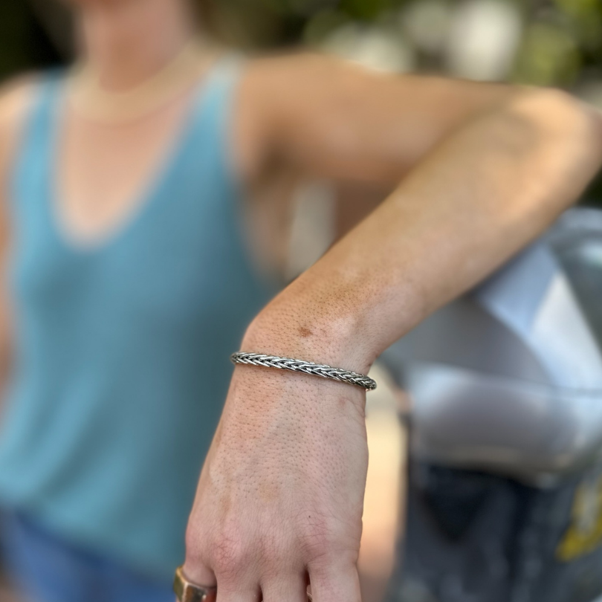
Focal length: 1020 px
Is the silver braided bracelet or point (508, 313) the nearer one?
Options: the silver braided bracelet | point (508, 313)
the silver braided bracelet
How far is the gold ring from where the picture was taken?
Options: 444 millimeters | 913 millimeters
444 millimeters
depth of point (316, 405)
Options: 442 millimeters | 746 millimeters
442 millimeters
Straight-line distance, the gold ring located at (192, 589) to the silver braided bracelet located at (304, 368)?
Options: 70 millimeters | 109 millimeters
109 millimeters
